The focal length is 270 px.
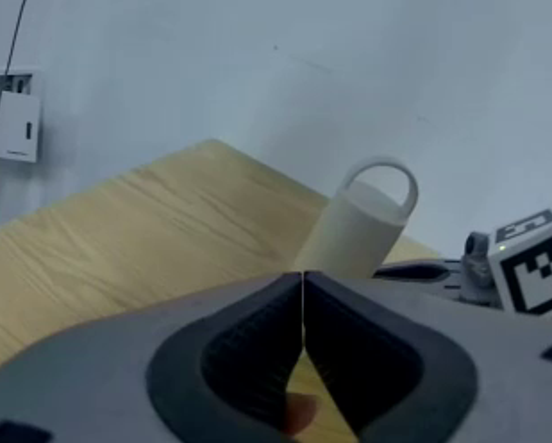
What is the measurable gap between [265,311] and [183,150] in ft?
1.544

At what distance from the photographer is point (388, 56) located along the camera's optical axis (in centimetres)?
41.4

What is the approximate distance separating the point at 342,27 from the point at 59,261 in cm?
56.0

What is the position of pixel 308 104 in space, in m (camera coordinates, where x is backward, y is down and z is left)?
(-0.505, -0.234, -0.065)

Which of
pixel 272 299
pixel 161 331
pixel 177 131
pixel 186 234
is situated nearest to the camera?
pixel 161 331

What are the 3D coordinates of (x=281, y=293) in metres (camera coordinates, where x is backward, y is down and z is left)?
(-0.102, 0.026, -0.002)

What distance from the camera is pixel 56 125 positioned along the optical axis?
707mm

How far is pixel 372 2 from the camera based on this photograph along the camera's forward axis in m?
0.371

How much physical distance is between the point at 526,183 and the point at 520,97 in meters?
0.190

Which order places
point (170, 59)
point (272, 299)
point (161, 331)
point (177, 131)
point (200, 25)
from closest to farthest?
point (161, 331) → point (272, 299) → point (200, 25) → point (170, 59) → point (177, 131)

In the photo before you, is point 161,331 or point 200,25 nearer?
point 161,331

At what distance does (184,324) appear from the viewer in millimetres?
81

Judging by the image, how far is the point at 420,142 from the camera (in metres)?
0.478

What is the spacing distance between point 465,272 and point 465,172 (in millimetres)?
378

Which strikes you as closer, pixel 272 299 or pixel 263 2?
pixel 272 299

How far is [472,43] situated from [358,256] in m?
0.493

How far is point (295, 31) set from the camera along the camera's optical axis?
17.22 inches

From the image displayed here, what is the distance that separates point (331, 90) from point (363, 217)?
0.397m

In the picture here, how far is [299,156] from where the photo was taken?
0.565 meters

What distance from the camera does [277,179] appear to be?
22.15 inches

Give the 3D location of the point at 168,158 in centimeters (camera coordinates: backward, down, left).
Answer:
(-45.6, -10.5, 19.2)

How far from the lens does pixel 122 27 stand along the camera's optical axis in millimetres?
530

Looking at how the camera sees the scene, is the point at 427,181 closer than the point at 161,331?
No
